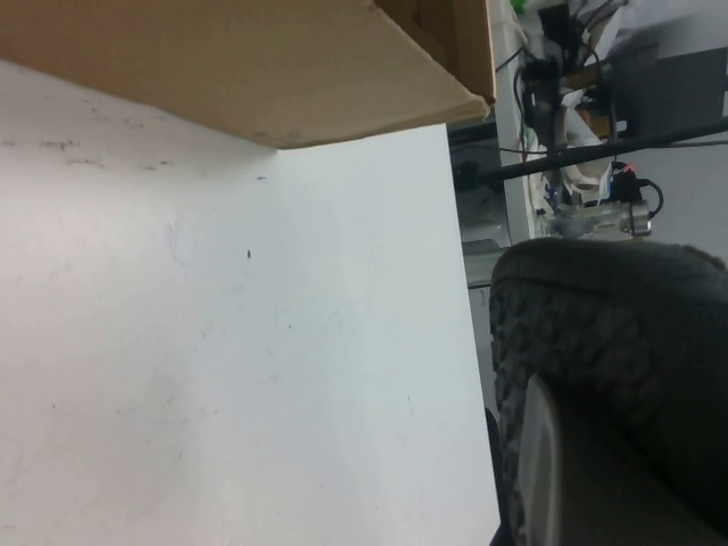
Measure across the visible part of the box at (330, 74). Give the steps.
Actual size ≈ 19.7 cm
Opposite edges: (52, 74), (493, 74)
Size in the image = 493 − 52 = 441 px
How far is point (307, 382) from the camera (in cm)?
40.2
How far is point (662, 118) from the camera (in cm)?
195.1
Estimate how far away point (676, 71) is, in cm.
182.6
